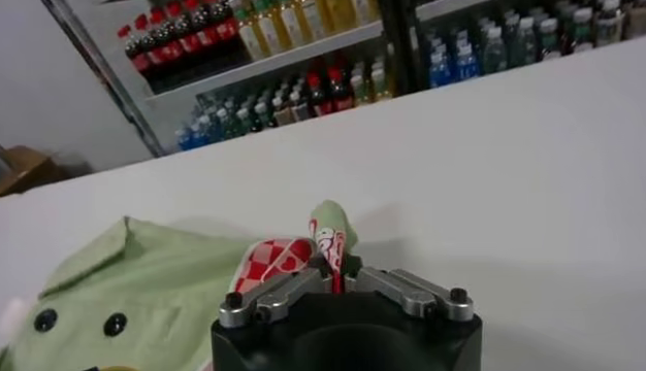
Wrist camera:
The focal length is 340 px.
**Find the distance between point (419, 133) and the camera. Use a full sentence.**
The depth at point (419, 133) is 0.313 meters.

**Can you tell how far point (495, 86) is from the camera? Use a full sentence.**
The estimated depth of point (495, 86) from the camera is 0.331 meters.

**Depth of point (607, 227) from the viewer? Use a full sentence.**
Point (607, 227) is at a depth of 0.180 meters.

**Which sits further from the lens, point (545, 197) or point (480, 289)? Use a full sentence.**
Looking at point (480, 289) and point (545, 197), the one further back is point (545, 197).

